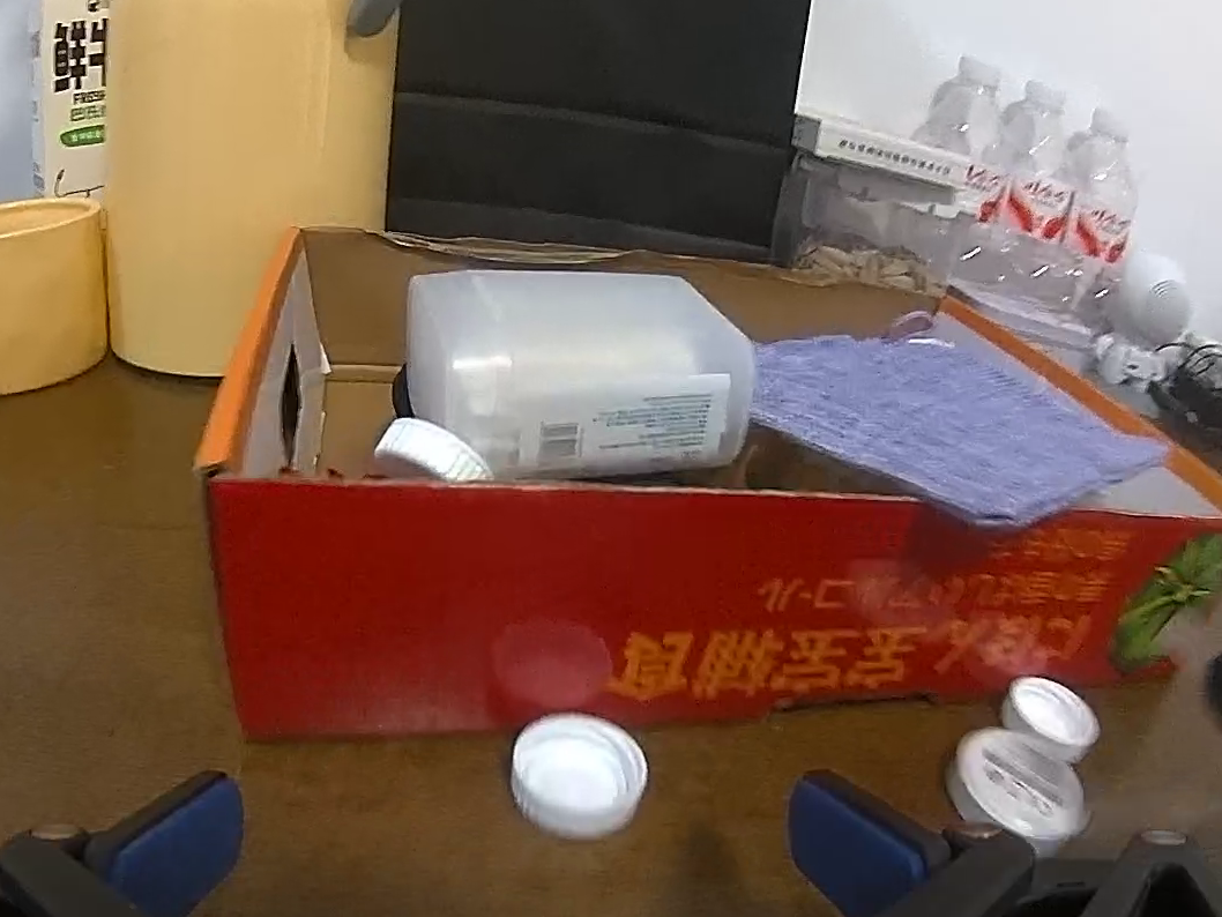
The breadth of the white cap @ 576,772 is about 3.0 cm.
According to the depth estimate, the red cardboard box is 17.5 cm from the camera.
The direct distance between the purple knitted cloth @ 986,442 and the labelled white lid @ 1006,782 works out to 8.7 cm.
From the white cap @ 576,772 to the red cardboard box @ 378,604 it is 5.7 cm.
